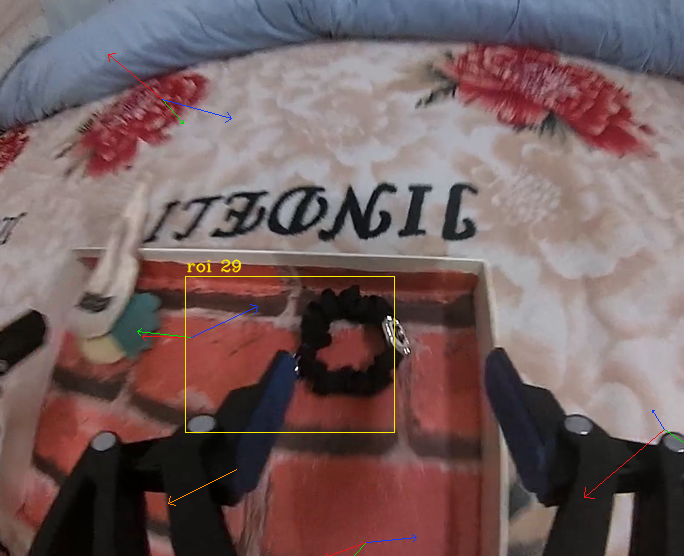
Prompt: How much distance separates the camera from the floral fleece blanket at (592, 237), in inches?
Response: The depth is 8.6 inches.

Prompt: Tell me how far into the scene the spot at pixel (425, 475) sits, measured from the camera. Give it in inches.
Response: About 6.5 inches from the camera.

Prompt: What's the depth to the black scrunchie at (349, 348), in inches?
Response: I'd estimate 8.3 inches.

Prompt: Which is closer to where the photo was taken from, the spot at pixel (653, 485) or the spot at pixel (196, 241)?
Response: The spot at pixel (653, 485) is closer to the camera.

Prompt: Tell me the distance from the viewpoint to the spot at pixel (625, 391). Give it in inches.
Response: About 6.3 inches.

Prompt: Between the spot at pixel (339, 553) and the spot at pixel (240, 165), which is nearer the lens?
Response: The spot at pixel (339, 553), I think.

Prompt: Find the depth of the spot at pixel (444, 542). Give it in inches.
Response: 5.6 inches from the camera.

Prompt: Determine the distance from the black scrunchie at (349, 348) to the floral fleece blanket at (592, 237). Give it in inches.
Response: Approximately 7.5 inches.

